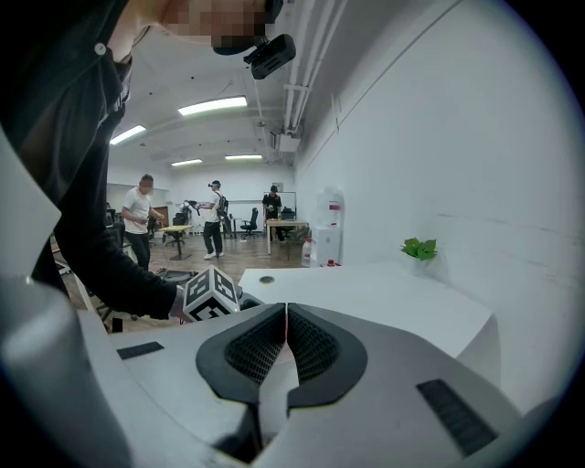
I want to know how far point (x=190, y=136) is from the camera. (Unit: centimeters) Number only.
295.8
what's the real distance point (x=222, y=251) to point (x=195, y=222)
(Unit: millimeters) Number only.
2507
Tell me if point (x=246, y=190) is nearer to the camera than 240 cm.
No
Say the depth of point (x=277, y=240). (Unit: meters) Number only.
4.523
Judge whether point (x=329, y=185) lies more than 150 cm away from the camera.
Yes
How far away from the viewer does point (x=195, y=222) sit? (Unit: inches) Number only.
175.9
